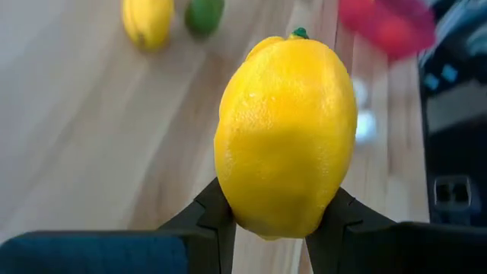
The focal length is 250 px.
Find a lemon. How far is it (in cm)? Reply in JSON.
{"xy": [284, 136], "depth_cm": 6.6}
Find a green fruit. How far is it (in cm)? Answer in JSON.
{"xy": [200, 12], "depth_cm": 26.0}
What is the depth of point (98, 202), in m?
0.191
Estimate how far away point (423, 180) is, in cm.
40.2
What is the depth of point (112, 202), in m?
0.195
